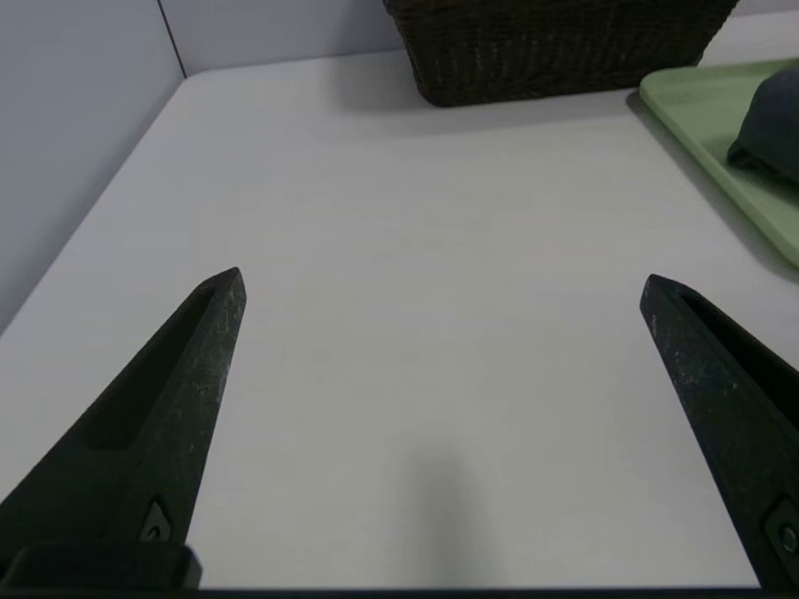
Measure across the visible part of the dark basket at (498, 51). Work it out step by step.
Actual size ≈ 23.8 cm
Edge pixels: (408, 53), (702, 53)
Apparent size = 702 - 408 = 294 px
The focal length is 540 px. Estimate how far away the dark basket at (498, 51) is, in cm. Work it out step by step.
Depth = focal length * actual size / apparent size = 540 * 23.8 / 294 = 43.7 cm
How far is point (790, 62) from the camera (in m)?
0.435
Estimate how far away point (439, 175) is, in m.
0.378
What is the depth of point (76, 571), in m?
0.057
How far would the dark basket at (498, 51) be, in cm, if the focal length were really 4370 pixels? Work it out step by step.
Depth = focal length * actual size / apparent size = 4370 * 23.8 / 294 = 353.8 cm
